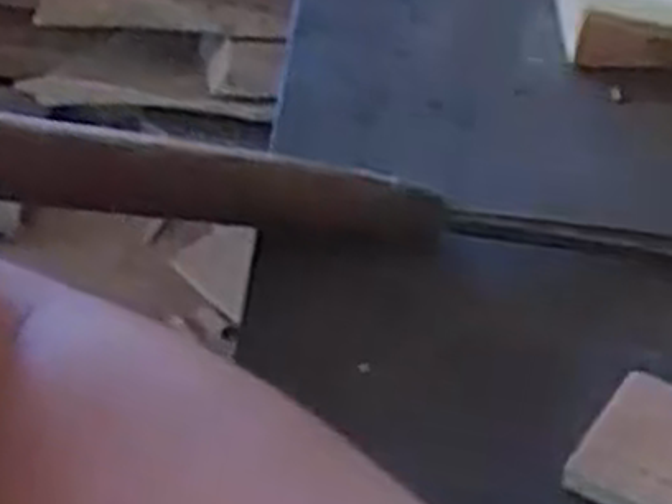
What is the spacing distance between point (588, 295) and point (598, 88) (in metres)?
0.119

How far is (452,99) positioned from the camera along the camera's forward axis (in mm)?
536

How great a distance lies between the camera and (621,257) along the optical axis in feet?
1.541

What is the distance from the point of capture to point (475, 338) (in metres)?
0.446

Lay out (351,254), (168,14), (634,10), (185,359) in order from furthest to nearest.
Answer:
(168,14)
(634,10)
(351,254)
(185,359)

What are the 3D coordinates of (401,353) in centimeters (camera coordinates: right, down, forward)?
(2.2, 3.5, 44.1)

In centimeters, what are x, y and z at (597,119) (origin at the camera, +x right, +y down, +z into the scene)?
(10.8, -5.5, 53.0)

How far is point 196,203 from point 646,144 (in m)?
0.189

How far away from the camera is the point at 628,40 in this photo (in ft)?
1.740

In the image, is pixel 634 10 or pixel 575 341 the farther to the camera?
pixel 634 10

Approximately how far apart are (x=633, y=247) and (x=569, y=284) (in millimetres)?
32

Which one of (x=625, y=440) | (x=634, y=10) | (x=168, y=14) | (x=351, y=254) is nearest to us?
(x=625, y=440)

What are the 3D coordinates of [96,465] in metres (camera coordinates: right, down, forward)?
(-0.062, 0.055, 0.337)

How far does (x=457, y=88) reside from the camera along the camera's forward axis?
539 millimetres

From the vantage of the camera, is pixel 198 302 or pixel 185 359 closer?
pixel 185 359

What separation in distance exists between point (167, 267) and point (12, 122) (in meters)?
0.077

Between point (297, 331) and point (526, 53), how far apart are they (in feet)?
0.599

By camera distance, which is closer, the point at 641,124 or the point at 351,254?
the point at 351,254

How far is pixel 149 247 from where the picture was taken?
0.454 m

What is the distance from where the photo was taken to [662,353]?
1.484 ft

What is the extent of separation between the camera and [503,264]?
1.521 ft

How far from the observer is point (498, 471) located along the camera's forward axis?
41.9 cm
